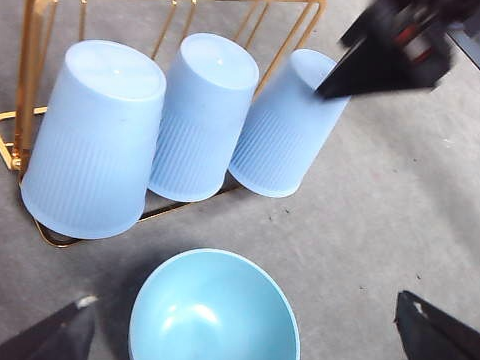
[request] quick one: wrist camera frame, up or down for the fingers to point at the blue-teal bowl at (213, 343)
Return JSON.
[reply] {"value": "down"}
[request] What side-to-side motion aligns the claw with the cup at (84, 183)? [cm] Return JSON. Use signs: + is left.
[reply] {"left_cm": 10.1}
[request] Give the depth of the blue-teal bowl relative to the camera. [cm] Return JSON.
[reply] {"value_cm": 34.2}
[request] What's the sideways correction so the jaws line up with the blue-teal bowl? [cm] Return JSON. Use signs: + is left.
[reply] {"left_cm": 2.6}
